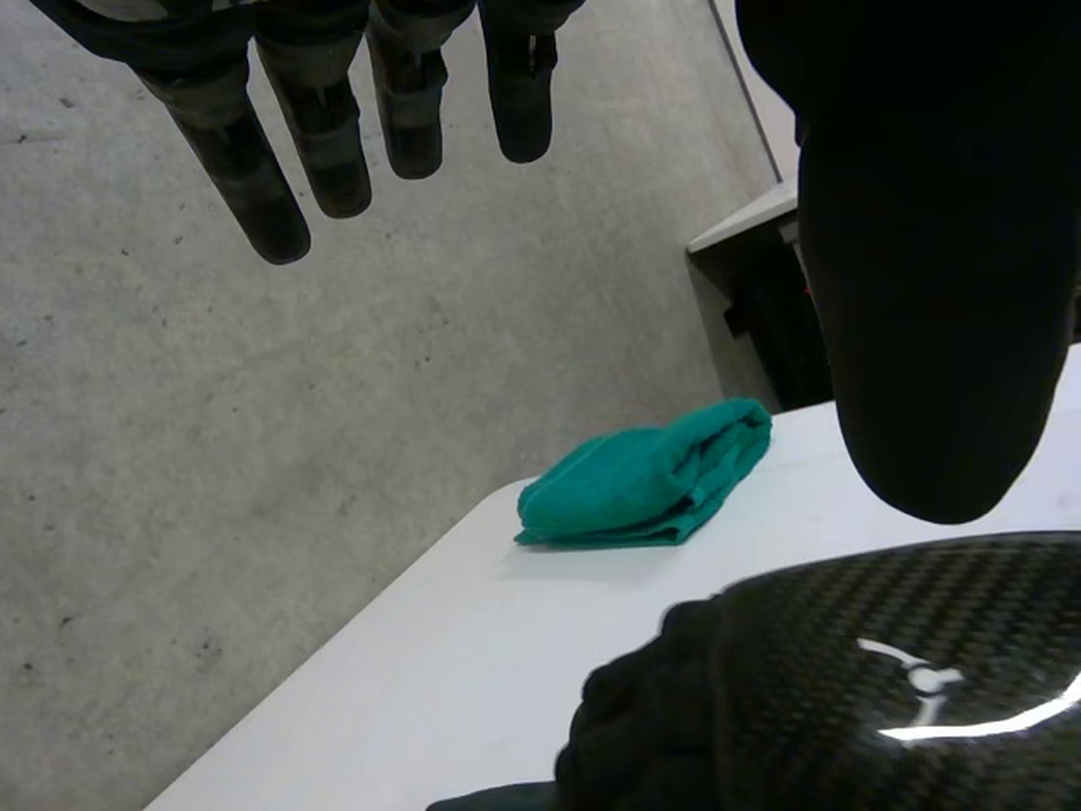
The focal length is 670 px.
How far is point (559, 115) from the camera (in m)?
1.354
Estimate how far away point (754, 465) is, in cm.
60.8
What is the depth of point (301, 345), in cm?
77.3
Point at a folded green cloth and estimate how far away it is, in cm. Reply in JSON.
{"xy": [651, 482], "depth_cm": 54.0}
